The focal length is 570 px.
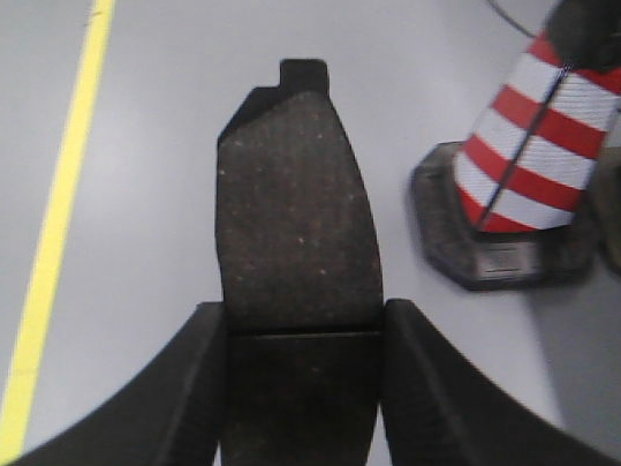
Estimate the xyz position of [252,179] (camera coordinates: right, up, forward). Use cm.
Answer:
(-1.2, 1.1, 11.6)

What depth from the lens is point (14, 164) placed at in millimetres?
1364

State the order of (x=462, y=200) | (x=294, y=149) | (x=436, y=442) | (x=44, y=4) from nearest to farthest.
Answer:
(x=436, y=442)
(x=294, y=149)
(x=462, y=200)
(x=44, y=4)

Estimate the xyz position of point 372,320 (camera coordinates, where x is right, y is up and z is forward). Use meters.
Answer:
(0.013, -0.018, 0.121)

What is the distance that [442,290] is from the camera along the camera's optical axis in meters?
1.21

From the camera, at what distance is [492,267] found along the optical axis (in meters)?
1.18

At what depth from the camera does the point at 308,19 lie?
5.405ft

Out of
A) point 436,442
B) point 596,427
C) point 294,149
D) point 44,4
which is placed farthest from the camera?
point 44,4

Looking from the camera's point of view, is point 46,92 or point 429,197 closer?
point 429,197

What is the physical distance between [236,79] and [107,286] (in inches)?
25.70

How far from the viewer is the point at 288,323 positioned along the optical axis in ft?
0.39

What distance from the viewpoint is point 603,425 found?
3.552 feet

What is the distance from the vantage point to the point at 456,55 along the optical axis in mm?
1573

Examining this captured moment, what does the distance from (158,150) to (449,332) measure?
0.80m

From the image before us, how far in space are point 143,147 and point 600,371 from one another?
1116 mm

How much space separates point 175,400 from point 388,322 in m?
0.05

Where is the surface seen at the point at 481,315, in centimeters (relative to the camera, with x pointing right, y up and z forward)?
(34.8, -16.8, 118.7)

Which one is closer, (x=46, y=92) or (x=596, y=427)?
(x=596, y=427)

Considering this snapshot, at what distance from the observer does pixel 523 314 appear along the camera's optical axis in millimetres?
1190

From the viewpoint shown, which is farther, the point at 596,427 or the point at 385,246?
the point at 385,246

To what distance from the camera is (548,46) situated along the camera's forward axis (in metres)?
0.89

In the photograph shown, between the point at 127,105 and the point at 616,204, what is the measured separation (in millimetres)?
1204

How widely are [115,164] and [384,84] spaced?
721 mm
